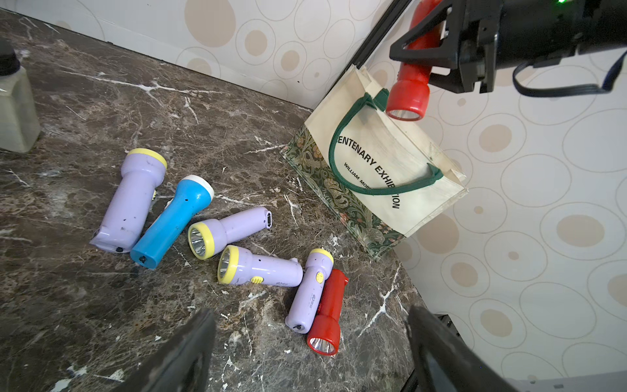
Please give the horizontal and the vertical move that line up the jaws with the lilac flashlight at (299, 320).
[A] left: 1.5 centimetres, up: 18.7 centimetres [B] left: 1.5 centimetres, down: 18.7 centimetres
[B] left: 1.5 centimetres, down: 18.7 centimetres
For the fingers to point straight at the red flashlight at (323, 336), how much horizontal and vertical travel is needed?
[A] right: 1.7 centimetres, down: 20.5 centimetres [B] right: 1.7 centimetres, up: 20.5 centimetres
[A] right: 1.7 centimetres, down: 20.5 centimetres
Measured only along the gripper's pointing direction, how far away from the fingertips is the lilac flashlight at (299, 320)?
[A] 24.1 centimetres [B] 44.1 centimetres [C] 13.1 centimetres
[C] 13.1 centimetres
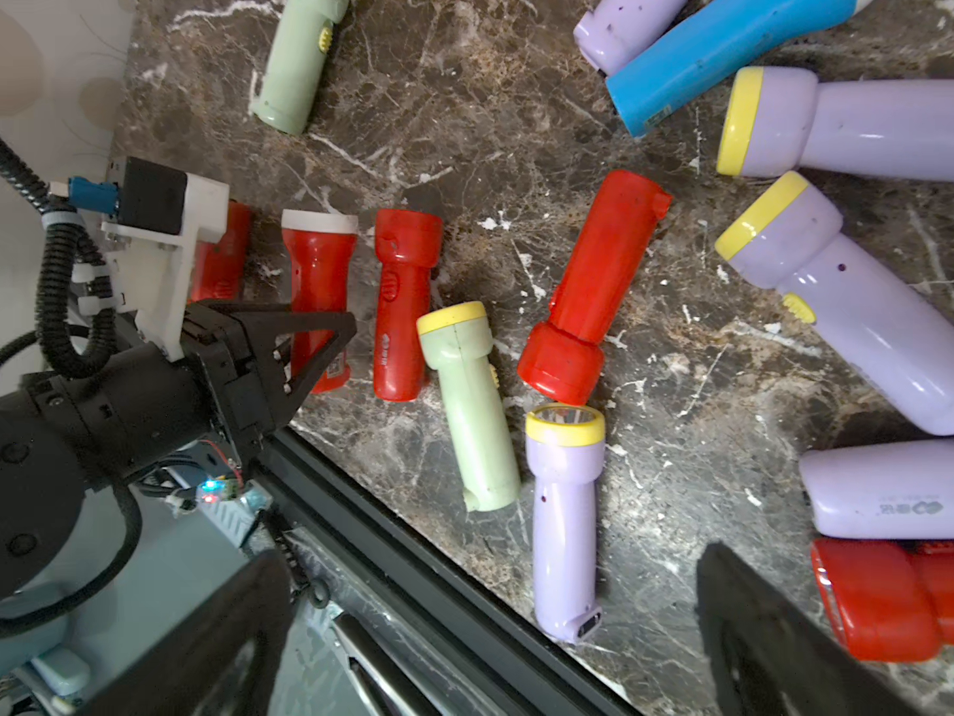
Measured only along the gripper's pointing direction, how far away from the fingertips is the red flashlight at (562, 360)?
[A] 8.9 centimetres [B] 14.2 centimetres
[B] 14.2 centimetres
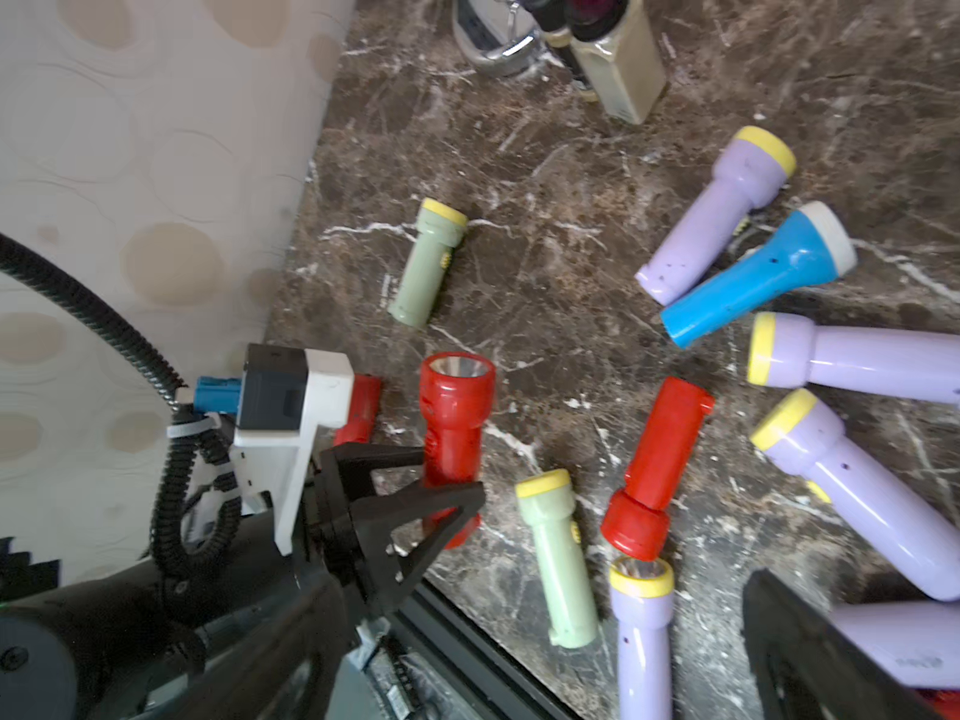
Measured only along the gripper's pointing direction, how far away from the fingertips is the blue flashlight at (806, 255)?
[A] 18.9 centimetres [B] 30.3 centimetres [C] 11.8 centimetres [D] 48.5 centimetres
[A] 18.9 centimetres
